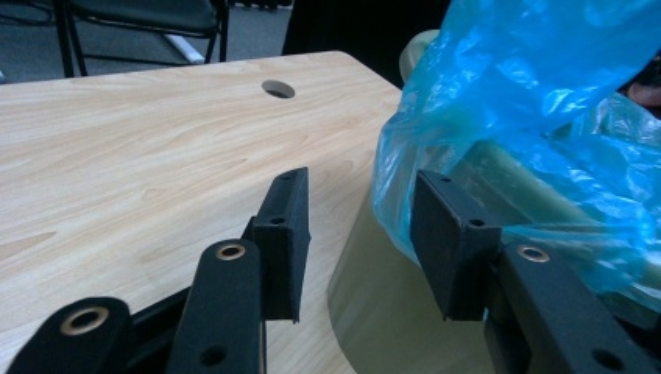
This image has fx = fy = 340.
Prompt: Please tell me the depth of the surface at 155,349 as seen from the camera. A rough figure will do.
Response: Around 6 centimetres.

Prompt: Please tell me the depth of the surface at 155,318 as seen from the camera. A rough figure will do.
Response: Around 6 centimetres.

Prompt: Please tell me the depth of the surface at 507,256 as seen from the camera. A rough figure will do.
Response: Around 7 centimetres.

